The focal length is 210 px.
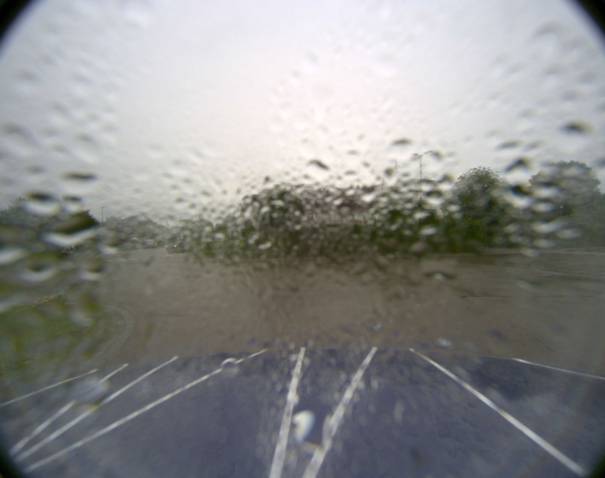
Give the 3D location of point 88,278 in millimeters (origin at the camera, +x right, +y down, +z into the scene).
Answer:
(-11299, 1950, 11151)

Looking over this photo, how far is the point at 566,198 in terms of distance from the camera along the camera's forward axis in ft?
89.8

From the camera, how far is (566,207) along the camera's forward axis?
27.4m

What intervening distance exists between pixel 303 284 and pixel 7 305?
963 centimetres

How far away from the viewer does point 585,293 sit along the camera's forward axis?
5.95 m

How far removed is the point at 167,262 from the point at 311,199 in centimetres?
2819

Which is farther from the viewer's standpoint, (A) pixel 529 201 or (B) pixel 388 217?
(A) pixel 529 201

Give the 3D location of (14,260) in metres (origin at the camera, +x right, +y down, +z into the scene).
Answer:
(-26.89, 1.80, 19.76)

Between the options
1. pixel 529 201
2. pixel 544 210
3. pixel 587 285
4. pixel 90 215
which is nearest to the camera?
pixel 587 285

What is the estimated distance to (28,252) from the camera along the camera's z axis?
826 inches

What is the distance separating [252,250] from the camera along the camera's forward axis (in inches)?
836

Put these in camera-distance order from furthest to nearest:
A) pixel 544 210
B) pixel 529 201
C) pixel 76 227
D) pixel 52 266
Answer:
1. pixel 529 201
2. pixel 544 210
3. pixel 76 227
4. pixel 52 266

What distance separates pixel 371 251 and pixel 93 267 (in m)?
22.2

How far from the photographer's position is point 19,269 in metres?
16.6

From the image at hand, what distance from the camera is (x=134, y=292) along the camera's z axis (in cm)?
761

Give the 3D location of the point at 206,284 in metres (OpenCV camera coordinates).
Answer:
(-3.95, 1.75, 8.66)

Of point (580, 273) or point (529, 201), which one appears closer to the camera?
point (580, 273)

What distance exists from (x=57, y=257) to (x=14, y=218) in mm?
8010

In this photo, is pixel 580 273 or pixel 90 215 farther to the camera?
pixel 90 215

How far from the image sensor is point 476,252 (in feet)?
58.8

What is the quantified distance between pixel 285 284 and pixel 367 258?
464 inches

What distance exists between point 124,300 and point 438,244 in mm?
20473

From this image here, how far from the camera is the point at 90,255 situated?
1010 inches
